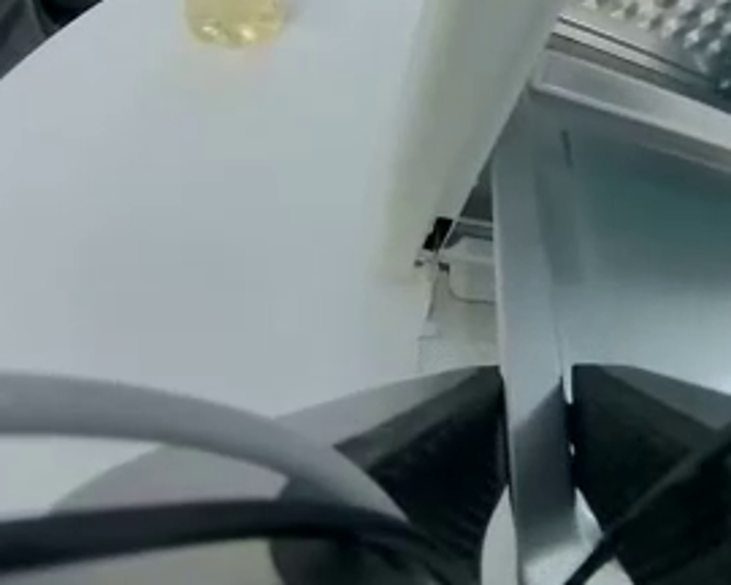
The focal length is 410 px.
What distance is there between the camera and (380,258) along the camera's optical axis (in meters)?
0.17

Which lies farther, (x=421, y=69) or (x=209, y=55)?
(x=209, y=55)

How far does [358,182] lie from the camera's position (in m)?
0.21

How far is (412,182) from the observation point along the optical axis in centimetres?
12.3

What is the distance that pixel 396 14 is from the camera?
0.27 metres

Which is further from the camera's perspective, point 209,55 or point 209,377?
point 209,55

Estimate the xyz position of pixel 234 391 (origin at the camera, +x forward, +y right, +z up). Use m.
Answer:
(0.170, -0.050, -0.038)

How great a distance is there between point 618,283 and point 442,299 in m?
0.07

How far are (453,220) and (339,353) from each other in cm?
7.1

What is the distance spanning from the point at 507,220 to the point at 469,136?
0.101ft

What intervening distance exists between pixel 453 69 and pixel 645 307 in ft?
0.35

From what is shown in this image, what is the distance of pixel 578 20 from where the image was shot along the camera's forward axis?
9.99 inches

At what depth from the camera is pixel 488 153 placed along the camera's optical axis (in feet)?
0.39

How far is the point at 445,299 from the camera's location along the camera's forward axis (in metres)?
0.17

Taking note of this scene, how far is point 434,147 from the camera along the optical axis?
10.6 cm

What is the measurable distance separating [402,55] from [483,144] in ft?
0.63

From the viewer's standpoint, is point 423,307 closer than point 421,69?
No

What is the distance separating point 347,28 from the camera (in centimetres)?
26.0

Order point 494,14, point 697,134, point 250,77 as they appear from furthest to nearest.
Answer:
point 250,77, point 697,134, point 494,14

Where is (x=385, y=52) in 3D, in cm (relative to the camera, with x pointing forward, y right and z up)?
(25.2, 0.4, 16.1)

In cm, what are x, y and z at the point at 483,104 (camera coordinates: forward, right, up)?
(8.8, 2.6, 4.5)

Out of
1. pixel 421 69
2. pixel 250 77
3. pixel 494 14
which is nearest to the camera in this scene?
pixel 494 14

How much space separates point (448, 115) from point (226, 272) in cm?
12.7
